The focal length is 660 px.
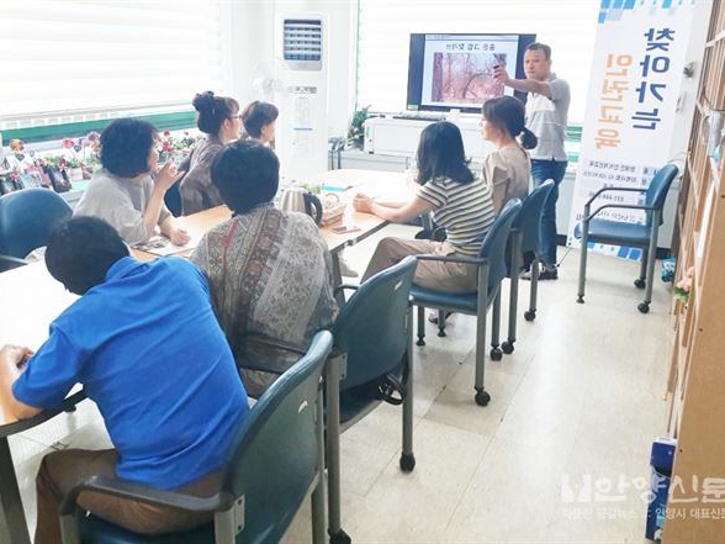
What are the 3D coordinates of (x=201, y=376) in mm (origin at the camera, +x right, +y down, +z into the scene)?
(-327, 213, 1329)

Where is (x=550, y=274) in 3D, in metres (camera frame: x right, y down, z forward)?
(1.23, 0.02, 4.39)

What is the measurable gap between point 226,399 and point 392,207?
183 centimetres

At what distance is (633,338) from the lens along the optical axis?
348cm

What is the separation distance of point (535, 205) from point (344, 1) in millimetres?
3262

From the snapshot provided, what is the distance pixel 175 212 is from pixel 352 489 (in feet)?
6.20

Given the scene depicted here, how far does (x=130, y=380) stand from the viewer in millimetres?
1289

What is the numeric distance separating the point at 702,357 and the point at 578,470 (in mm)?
764

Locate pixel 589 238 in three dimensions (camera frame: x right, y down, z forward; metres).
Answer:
(1.30, -0.19, 3.85)

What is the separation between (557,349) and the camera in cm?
335

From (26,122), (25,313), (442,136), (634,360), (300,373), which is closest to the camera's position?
(300,373)

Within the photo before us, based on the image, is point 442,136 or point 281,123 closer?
point 442,136

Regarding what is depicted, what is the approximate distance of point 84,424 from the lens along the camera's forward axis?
257cm

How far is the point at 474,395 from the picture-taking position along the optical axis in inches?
113

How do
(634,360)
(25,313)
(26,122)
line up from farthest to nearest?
(26,122) → (634,360) → (25,313)

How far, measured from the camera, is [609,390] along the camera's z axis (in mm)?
2944

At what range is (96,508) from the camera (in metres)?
1.35

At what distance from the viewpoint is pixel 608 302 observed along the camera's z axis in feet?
13.0

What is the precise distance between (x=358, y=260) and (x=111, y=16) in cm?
233

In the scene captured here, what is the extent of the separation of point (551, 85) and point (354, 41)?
6.96 feet

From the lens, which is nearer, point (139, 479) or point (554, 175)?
point (139, 479)

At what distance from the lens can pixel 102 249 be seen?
1355 millimetres

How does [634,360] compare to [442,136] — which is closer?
[442,136]
